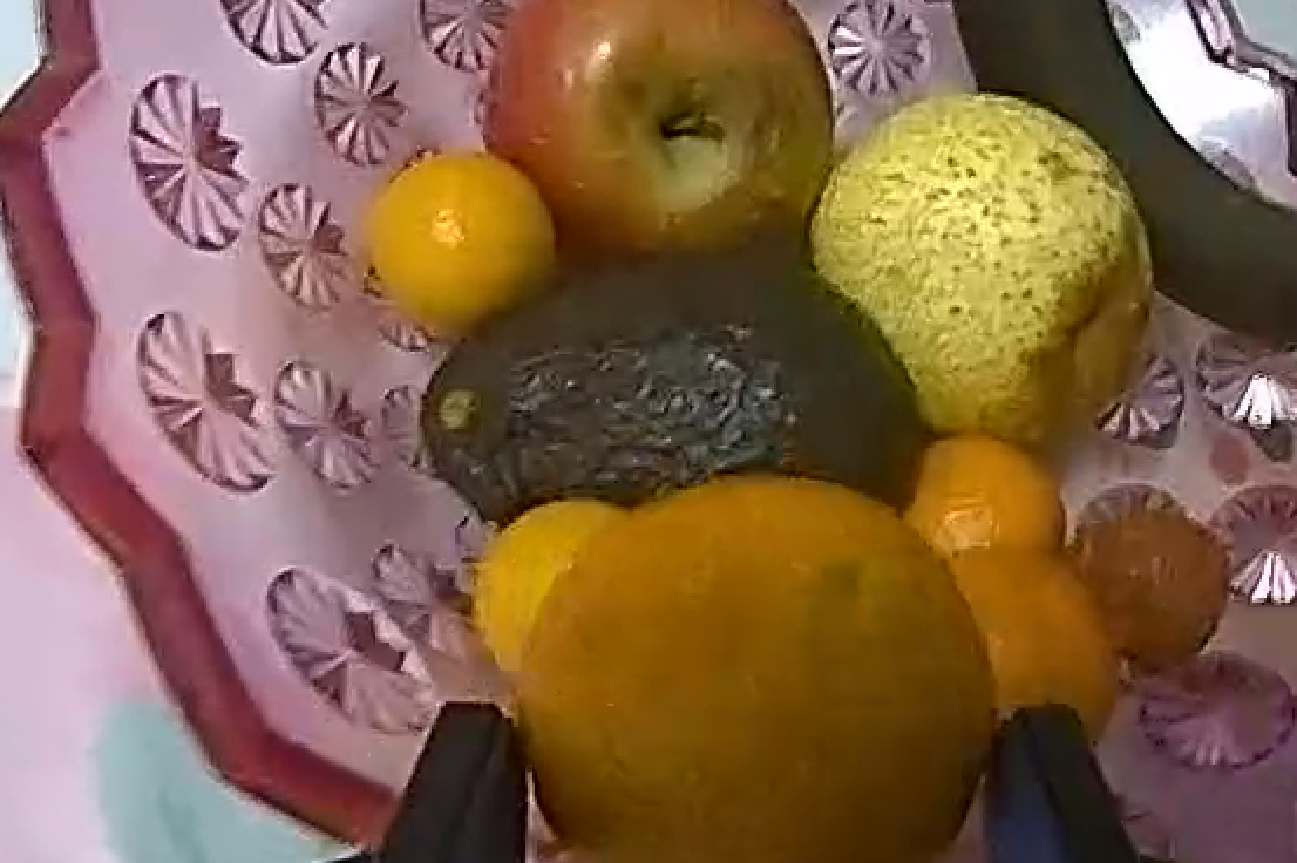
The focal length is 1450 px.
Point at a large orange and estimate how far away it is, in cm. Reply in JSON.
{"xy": [758, 697], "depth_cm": 10.6}
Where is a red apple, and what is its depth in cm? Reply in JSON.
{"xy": [662, 97], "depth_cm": 25.1}
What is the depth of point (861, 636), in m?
0.109
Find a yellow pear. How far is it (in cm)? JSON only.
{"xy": [993, 259], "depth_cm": 24.9}
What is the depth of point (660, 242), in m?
0.256
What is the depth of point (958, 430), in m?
0.263
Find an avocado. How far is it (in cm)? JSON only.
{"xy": [662, 390], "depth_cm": 22.8}
